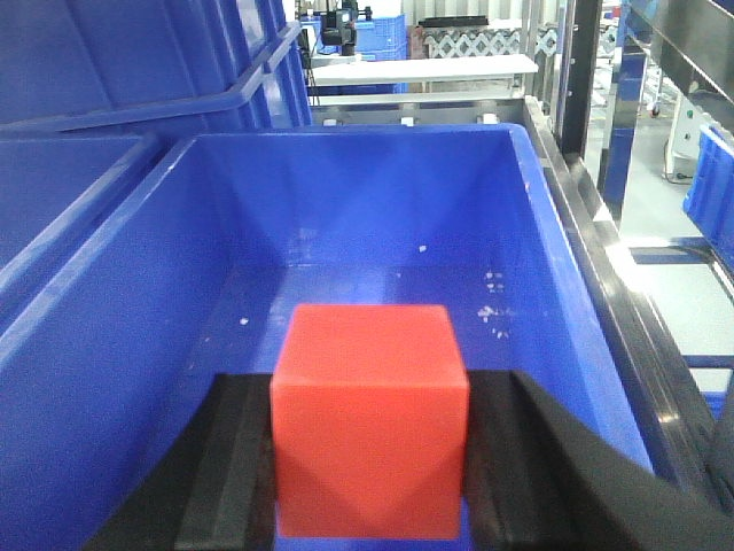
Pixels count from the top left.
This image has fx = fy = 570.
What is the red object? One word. Block
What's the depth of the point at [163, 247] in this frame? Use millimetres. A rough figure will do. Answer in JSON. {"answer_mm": 503}
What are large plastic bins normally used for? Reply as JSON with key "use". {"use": "storing or carrying items"}
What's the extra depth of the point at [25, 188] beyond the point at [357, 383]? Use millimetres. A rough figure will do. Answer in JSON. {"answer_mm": 496}
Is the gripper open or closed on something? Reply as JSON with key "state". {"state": "closed on something"}
